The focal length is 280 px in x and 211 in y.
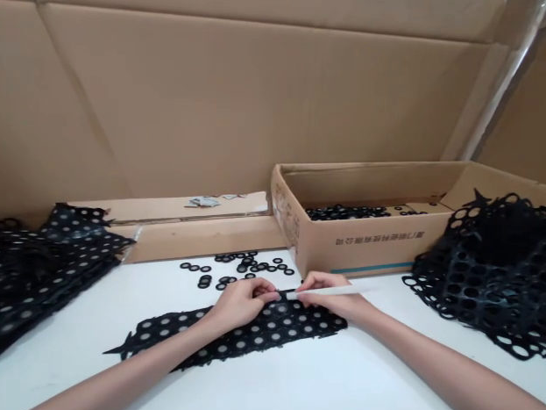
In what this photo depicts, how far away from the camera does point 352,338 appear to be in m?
0.32

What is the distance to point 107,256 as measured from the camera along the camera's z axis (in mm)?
488

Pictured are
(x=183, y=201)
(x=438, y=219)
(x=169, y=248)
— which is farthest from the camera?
(x=183, y=201)

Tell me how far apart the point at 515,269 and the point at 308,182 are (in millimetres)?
432

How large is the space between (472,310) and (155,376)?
0.41 m

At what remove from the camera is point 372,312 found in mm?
316

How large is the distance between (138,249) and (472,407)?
1.915 feet

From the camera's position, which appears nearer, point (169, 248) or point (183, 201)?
point (169, 248)

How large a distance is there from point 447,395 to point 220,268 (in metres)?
0.40

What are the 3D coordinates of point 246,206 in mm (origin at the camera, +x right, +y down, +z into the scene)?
(-69, 8, 751)

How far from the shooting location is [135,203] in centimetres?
77.0

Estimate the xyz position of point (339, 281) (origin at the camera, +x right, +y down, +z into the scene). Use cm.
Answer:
(9.1, 14.0, 35.5)

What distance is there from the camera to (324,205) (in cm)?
67.7

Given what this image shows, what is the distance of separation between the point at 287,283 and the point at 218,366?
0.19m

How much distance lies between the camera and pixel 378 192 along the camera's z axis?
26.48 inches

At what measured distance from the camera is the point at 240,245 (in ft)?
1.84

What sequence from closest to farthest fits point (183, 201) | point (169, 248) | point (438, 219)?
1. point (438, 219)
2. point (169, 248)
3. point (183, 201)

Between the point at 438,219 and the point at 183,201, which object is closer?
the point at 438,219

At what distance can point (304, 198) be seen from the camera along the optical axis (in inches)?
25.56

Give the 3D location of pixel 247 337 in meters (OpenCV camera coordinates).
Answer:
(-0.035, 0.229, 0.331)

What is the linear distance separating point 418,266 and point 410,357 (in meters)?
0.22

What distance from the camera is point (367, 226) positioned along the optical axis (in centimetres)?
37.1
